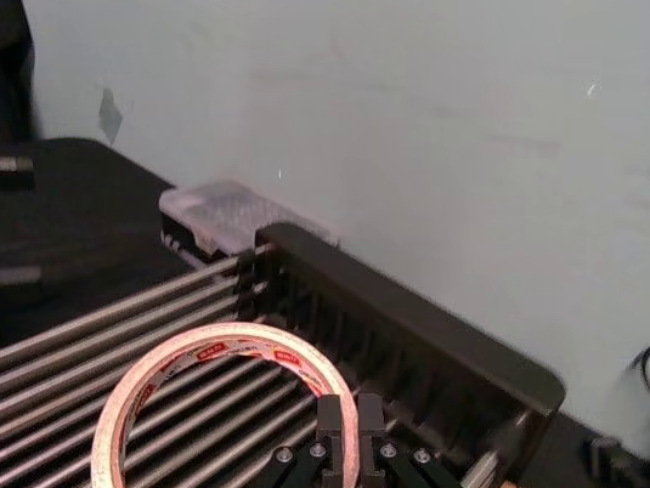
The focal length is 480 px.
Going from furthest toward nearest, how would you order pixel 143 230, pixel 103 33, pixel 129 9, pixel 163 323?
pixel 103 33 > pixel 129 9 > pixel 143 230 > pixel 163 323

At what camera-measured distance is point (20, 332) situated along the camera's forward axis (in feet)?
1.153

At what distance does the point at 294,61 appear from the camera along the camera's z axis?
407 millimetres

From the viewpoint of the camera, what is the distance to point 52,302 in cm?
38.2

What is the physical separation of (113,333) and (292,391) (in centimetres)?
11.5

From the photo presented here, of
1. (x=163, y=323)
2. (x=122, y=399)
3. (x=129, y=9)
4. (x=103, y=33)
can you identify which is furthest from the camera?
(x=103, y=33)

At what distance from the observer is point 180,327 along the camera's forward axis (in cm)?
30.7

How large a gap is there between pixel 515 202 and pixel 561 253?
0.043 meters

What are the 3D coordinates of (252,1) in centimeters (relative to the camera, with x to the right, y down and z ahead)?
(-6.3, -21.1, 42.2)

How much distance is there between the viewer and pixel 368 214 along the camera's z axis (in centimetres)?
40.2

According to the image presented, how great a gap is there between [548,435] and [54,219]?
0.496 metres

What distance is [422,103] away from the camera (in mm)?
335

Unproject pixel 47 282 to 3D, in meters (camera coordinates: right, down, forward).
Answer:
(-0.235, 0.033, 0.405)

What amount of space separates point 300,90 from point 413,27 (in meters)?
0.122

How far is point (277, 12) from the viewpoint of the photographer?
0.404 m

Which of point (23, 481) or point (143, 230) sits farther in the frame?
point (143, 230)

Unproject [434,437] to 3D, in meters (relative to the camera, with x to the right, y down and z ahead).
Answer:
(0.064, 0.113, 0.274)

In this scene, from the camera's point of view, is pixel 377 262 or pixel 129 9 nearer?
pixel 377 262

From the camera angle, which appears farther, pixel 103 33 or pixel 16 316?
pixel 103 33

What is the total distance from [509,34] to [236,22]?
10.34 inches

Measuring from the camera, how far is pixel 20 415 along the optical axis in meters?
0.252

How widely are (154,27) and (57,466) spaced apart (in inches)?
18.18

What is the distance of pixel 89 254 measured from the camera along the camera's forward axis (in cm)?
44.9
